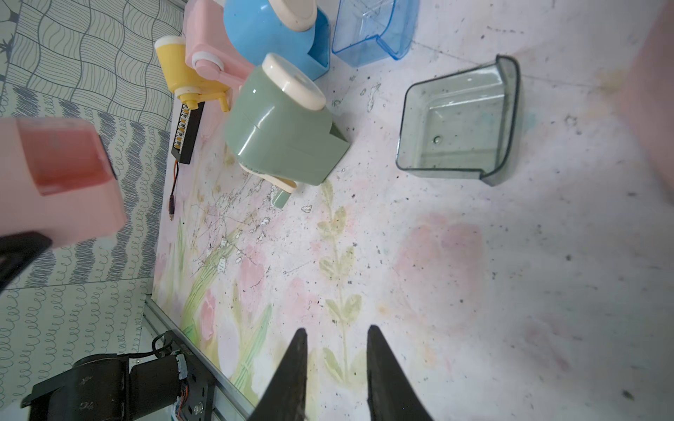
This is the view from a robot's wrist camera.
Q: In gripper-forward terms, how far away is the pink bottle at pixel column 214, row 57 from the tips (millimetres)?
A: Still 264 mm.
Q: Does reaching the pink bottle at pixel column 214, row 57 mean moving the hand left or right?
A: From what I can see, left.
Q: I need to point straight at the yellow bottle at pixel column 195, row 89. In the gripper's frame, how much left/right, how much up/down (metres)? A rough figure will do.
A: The alignment correction needed for the yellow bottle at pixel column 195, row 89 in the end effector's frame is 0.20 m left and 0.08 m up.
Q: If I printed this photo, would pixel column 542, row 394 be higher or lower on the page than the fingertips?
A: In the photo, pixel column 542, row 394 appears lower than the fingertips.
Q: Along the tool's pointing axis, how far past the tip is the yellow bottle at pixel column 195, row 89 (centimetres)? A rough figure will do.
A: 31 cm forward.
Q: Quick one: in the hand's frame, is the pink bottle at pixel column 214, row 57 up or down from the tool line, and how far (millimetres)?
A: The TCP, moving up or down in the gripper frame to center on the pink bottle at pixel column 214, row 57, needs to go 110 mm up.
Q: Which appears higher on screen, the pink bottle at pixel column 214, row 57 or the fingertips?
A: The pink bottle at pixel column 214, row 57 is higher in the image.
